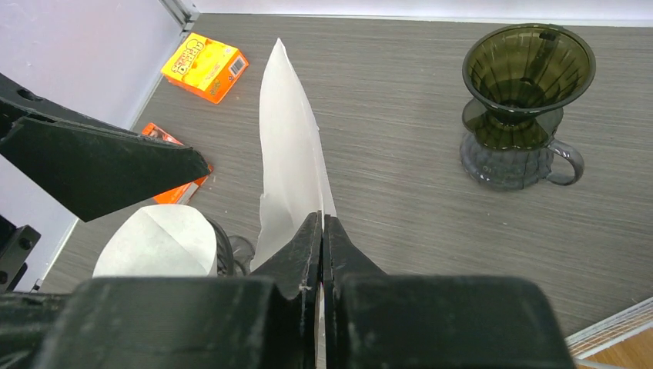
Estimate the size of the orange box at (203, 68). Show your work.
True span ≈ 11.1 cm
Endpoints: (187, 89), (223, 43)
Span in pixels = √((223 − 187)² + (89 − 43)²) = 58 px
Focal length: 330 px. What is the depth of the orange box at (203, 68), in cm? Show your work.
Distance from the camera = focal length × true span ÷ span in pixels = 330 × 11.1 ÷ 58 = 63.2 cm
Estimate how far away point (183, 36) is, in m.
0.776
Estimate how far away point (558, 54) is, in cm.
31.3
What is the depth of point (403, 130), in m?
0.502
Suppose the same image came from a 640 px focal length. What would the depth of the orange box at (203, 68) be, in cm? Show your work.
Distance from the camera = focal length × true span ÷ span in pixels = 640 × 11.1 ÷ 58 = 122.5 cm
